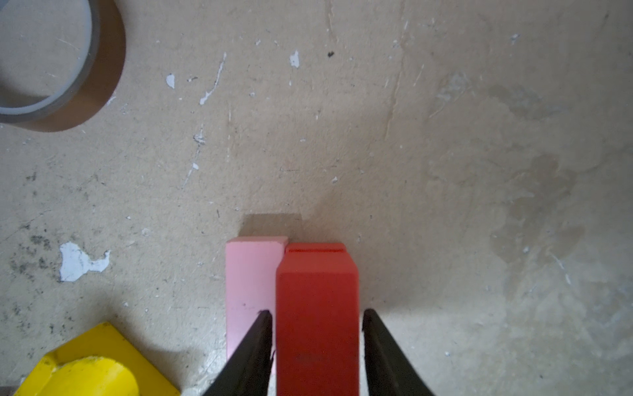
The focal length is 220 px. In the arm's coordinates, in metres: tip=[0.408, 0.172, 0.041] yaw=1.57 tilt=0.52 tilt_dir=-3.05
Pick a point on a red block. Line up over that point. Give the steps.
Red block: at (316, 291)
Where the gripper would land: (313, 324)
Error right in the image ≈ 0.002 m
Error up in the image ≈ 0.019 m
Image right, in the arm's axes = (cos(yaw), sin(yaw)) = (cos(1.57), sin(1.57)) = (0.001, 1.000)
Image up, in the arm's axes = (-sin(yaw), cos(yaw)) = (-1.000, 0.001)
Move = error right × image right + error up × image up = 0.002 × (0.001, 1.000) + 0.019 × (-1.000, 0.001) = (-0.019, 0.002) m
Goal = tip + move = (0.408, 0.172) + (-0.019, 0.002) = (0.389, 0.174) m
Length of the move = √((-0.019)² + 0.002²) = 0.019 m
Lined up to begin with (within 0.02 m)? 0.019 < 0.02, so yes
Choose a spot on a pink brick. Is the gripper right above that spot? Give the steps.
Pink brick: at (251, 274)
Where the gripper would land: (313, 324)
Error right in the image ≈ -0.031 m
Error up in the image ≈ 0.016 m
Image right, in the arm's axes = (cos(yaw), sin(yaw)) = (cos(1.57), sin(1.57)) = (0.001, 1.000)
Image up, in the arm's axes = (-sin(yaw), cos(yaw)) = (-1.000, 0.001)
Move = error right × image right + error up × image up = -0.031 × (0.001, 1.000) + 0.016 × (-1.000, 0.001) = (-0.016, -0.031) m
Goal = tip + move = (0.408, 0.172) + (-0.016, -0.031) = (0.392, 0.141) m
Length of the move = √((-0.016)² + (-0.031)²) = 0.035 m
Lined up (within 0.02 m)? 0.035 ≥ 0.02, so no
